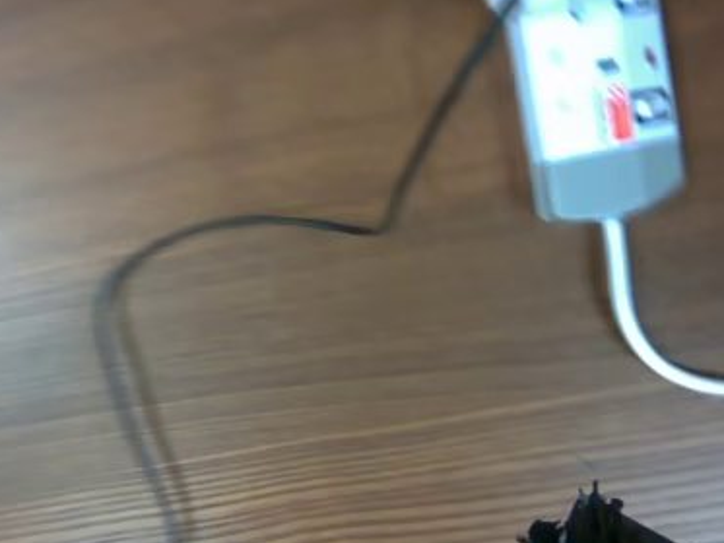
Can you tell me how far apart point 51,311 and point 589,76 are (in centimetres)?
31.3

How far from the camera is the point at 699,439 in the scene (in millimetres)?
361

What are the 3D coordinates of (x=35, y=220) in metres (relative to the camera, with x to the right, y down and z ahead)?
(-0.191, -0.031, 0.346)

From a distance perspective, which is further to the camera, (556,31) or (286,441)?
(286,441)

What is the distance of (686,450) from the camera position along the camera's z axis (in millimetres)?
361

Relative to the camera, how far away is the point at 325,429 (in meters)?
0.35

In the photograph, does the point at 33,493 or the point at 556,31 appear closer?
the point at 556,31

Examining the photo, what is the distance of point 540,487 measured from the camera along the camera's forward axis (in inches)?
14.15

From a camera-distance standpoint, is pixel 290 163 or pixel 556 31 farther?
pixel 290 163

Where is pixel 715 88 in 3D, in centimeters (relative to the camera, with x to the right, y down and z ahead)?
(17.6, -9.3, 35.5)

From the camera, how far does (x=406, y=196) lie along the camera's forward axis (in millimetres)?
352

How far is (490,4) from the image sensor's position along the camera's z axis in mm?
349

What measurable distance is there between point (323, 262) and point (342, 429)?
0.10 metres

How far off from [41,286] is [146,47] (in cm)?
15.1

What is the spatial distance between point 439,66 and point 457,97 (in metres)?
0.02

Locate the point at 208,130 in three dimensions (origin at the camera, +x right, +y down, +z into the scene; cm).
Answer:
(-8.6, -7.9, 34.7)

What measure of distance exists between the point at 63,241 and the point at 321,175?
15.5 cm

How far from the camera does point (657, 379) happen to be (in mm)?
359

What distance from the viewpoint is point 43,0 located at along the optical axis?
0.34 metres

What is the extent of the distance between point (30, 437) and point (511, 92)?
13.31 inches

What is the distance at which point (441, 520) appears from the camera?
14.12 inches
